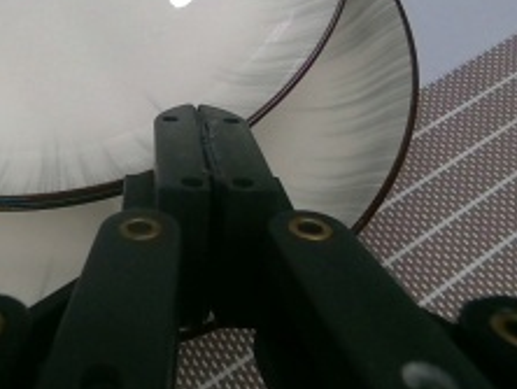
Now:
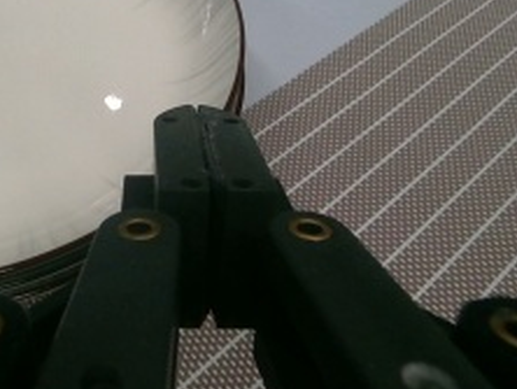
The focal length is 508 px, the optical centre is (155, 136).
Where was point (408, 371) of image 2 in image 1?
on the gripper
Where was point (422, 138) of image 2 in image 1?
out of view
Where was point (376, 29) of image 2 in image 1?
out of view
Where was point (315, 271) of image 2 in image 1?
on the gripper
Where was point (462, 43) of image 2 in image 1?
out of view
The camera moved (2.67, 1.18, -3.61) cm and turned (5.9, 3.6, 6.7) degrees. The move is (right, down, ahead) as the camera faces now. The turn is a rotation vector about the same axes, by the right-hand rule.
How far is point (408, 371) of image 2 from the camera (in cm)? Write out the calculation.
In image 1: it moves with the camera, so can't triangulate
Depth by eye ≈ 4.7 cm
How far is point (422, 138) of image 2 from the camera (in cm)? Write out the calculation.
In image 1: out of view, so can't triangulate
Depth by eye ≈ 19.4 cm
